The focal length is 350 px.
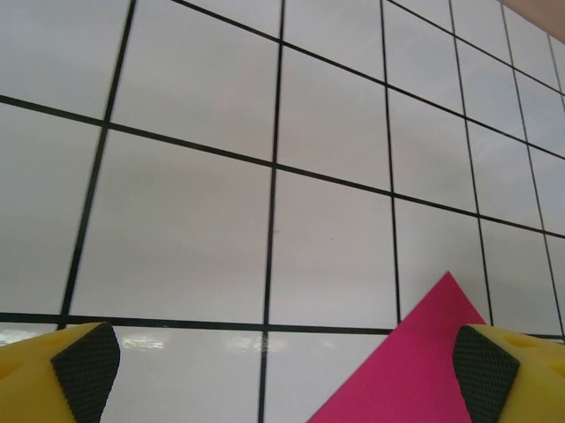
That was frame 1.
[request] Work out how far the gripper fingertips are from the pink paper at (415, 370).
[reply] around 182 millimetres
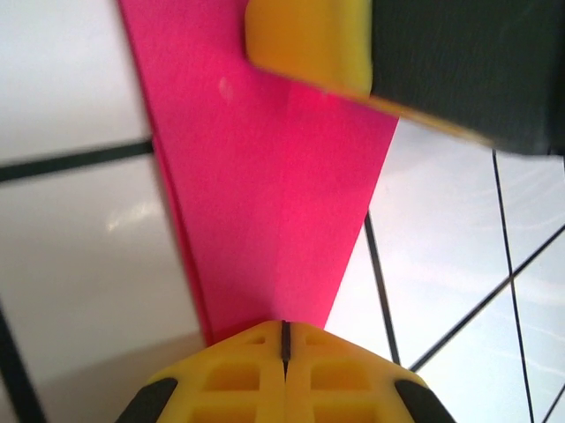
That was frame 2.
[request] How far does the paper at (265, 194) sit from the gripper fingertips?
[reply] around 40 millimetres
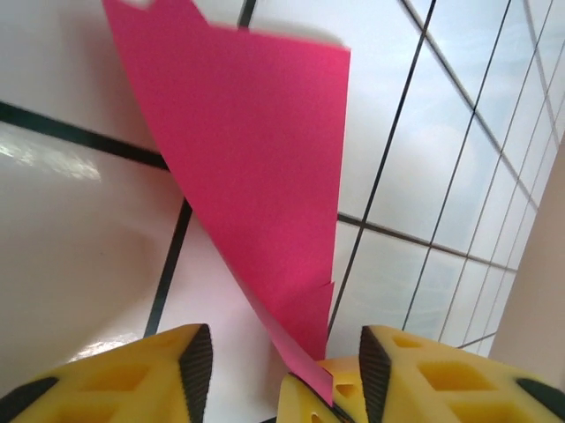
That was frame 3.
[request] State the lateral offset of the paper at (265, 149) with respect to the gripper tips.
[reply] left by 7 millimetres
